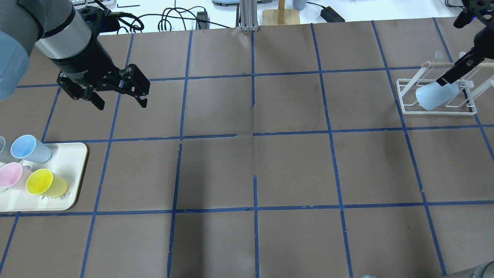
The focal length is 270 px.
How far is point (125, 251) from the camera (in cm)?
75.7
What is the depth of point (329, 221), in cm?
76.1
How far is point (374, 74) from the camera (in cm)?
95.2
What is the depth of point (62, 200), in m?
0.828
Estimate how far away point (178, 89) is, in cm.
97.8
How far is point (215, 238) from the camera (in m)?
0.758
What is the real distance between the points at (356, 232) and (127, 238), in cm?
64.4
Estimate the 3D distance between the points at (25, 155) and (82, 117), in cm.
19.9
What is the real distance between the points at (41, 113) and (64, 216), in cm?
41.0
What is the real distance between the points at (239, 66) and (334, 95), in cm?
35.5
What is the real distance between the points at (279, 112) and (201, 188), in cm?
35.6
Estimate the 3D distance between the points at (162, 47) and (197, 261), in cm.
79.5
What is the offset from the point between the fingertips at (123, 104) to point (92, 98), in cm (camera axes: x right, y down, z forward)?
-4.6, -0.8, -3.1
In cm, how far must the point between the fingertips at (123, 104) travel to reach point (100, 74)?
12.6
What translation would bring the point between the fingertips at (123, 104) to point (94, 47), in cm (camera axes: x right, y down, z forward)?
2.3, -6.9, -14.5
